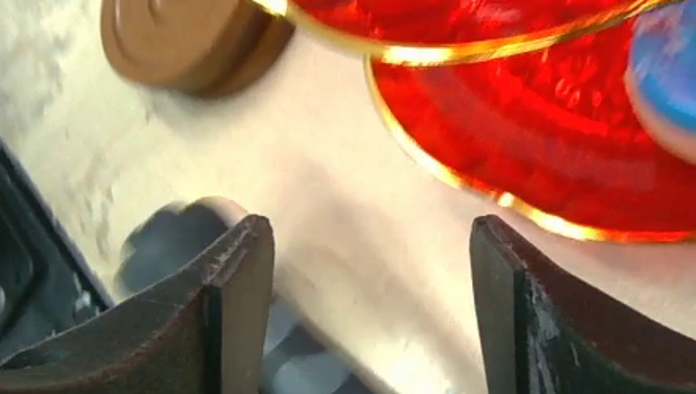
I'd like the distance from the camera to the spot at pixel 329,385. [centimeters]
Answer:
Roughly 23.7 cm from the viewpoint.
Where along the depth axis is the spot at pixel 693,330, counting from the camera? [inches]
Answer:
The camera is 8.5 in from the spot at pixel 693,330.
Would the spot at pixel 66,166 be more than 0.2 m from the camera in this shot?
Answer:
yes
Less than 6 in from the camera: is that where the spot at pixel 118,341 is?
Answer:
yes
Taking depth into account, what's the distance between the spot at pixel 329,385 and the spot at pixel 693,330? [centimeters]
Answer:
Approximately 12.1 cm.
